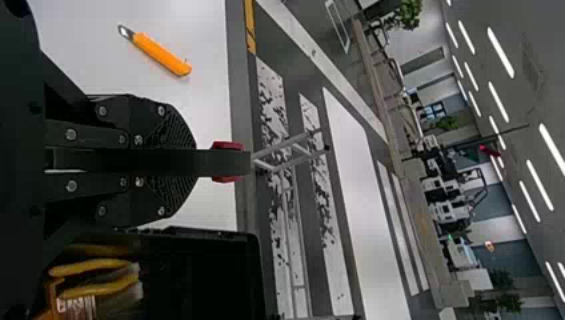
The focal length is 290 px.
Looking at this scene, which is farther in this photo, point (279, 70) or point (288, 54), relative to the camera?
point (288, 54)

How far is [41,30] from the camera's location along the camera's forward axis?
0.421m

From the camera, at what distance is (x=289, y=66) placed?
3134 mm

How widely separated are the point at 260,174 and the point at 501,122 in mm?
7997

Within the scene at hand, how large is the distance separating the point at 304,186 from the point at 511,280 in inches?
462.97

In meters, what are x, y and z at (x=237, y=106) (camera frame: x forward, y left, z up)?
(2.096, 0.356, 0.381)

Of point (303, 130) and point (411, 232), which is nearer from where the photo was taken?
point (303, 130)

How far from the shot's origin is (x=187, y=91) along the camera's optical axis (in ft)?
2.062

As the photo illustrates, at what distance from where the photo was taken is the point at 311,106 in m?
3.281

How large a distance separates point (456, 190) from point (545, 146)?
326.8 centimetres

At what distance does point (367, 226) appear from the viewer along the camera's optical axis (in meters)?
1.333

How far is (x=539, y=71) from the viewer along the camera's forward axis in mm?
4368

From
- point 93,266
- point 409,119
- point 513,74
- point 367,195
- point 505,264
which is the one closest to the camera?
point 93,266

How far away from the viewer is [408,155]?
700.9 centimetres

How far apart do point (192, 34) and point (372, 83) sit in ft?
22.252

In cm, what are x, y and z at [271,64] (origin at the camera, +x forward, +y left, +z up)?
(276.1, 15.2, 89.7)

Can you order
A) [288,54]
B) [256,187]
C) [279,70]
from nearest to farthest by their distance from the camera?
[256,187], [279,70], [288,54]

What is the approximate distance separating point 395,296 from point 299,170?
4.534 ft

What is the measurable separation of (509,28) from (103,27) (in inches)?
245.51

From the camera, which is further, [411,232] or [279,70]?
[411,232]

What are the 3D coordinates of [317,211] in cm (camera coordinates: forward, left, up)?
(259.2, -27.5, -47.1)

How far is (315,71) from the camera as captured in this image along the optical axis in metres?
3.794

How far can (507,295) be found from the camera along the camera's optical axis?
10.225 metres
